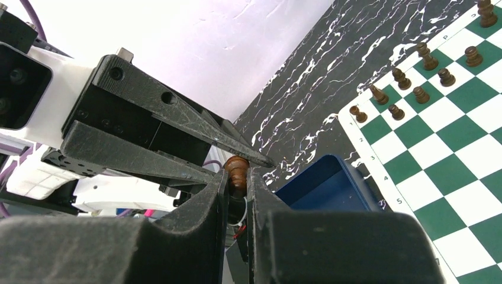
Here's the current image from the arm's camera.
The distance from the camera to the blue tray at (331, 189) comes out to 399 mm.
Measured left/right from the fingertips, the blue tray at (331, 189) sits 134 mm to the right.
